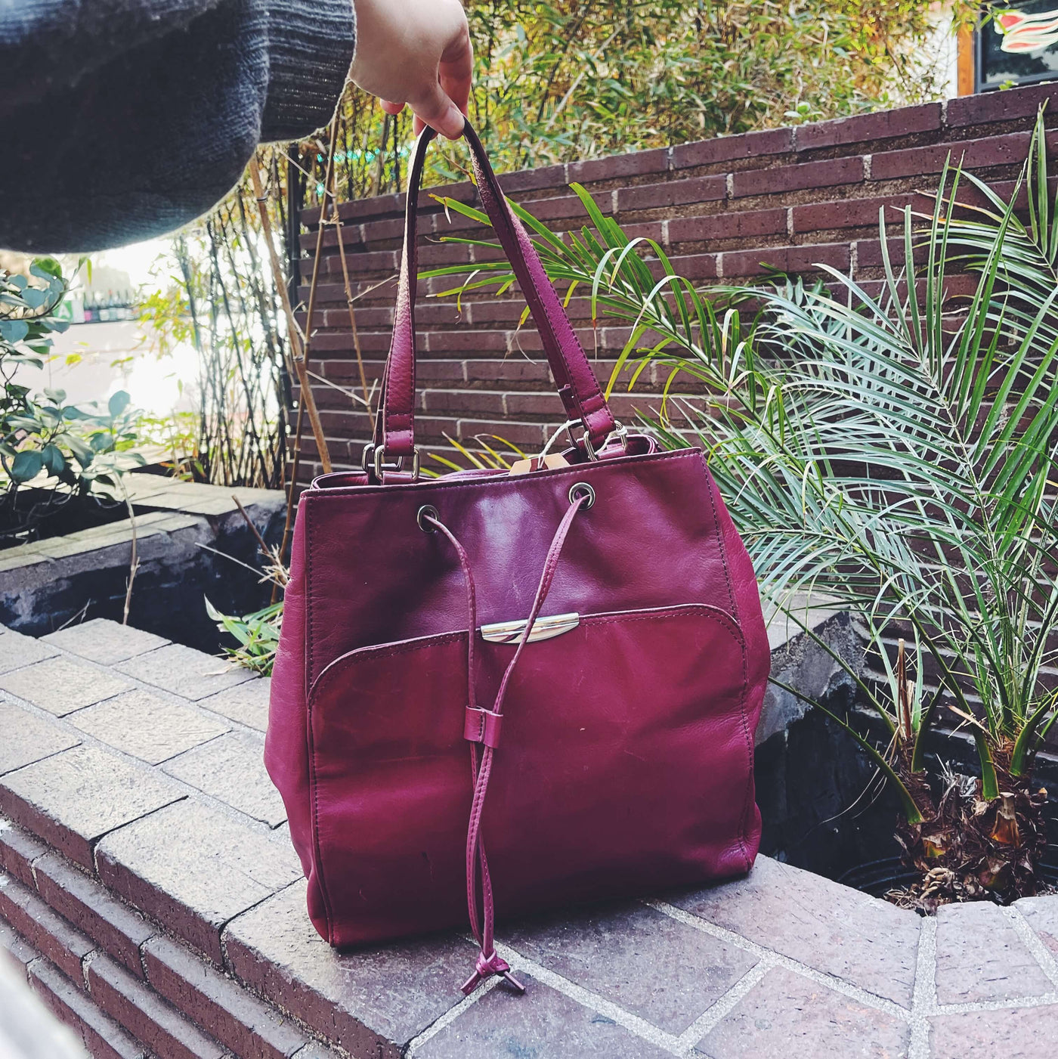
Q1. I'd like the distance from the camera to the drawstring cord. Report lengths in cm.
A1. Around 85.6 cm.

Q2. From this vantage point, how far off is the paper tag inside bag? Report lengths in cm.
A2. Estimated at 97.6 cm.

Q3. is the burgundy leather handbag thinner than 54 cm across
Reply YES or NO.
A3. YES

